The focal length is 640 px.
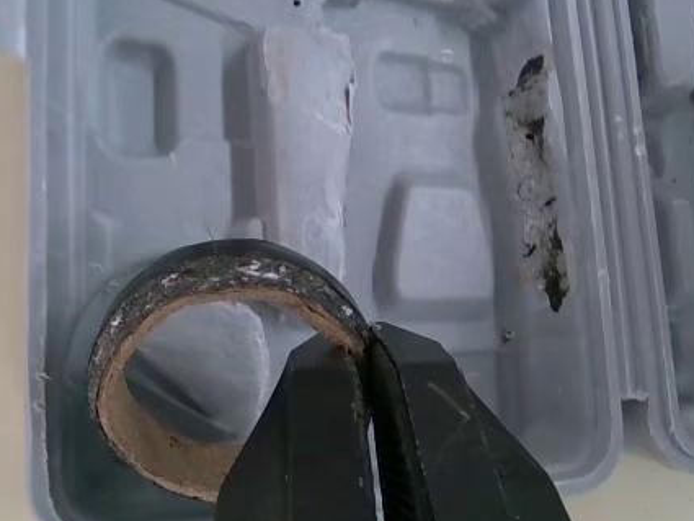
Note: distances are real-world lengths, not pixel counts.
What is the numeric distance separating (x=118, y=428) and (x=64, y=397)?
0.012 m

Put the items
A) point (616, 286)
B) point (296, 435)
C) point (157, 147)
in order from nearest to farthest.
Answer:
point (296, 435)
point (157, 147)
point (616, 286)

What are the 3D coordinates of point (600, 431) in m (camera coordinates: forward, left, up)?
(0.142, -0.054, -0.037)

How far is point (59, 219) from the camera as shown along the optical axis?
103mm

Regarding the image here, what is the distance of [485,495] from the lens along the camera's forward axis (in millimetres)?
63

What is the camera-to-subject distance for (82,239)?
0.362ft

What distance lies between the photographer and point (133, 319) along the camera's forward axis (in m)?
0.089

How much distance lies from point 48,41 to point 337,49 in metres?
0.056

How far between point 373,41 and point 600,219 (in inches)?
2.59

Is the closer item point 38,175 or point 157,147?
point 38,175

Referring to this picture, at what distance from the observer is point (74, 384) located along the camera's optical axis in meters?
0.102

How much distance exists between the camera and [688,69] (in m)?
0.179

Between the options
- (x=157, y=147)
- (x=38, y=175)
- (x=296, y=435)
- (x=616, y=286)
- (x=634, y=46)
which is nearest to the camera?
(x=296, y=435)

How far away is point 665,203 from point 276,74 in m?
0.110

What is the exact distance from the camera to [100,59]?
125 millimetres

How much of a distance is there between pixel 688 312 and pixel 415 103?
0.097 m

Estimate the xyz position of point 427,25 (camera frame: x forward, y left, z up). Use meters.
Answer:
(0.163, -0.019, 0.057)

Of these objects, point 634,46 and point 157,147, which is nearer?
point 157,147

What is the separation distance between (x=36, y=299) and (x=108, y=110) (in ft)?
0.144

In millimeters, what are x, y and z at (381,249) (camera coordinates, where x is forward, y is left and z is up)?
(146, -7, 2)

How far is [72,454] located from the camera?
9.8cm

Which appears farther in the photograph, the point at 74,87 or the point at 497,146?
the point at 497,146

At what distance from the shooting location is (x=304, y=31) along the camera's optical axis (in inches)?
5.26
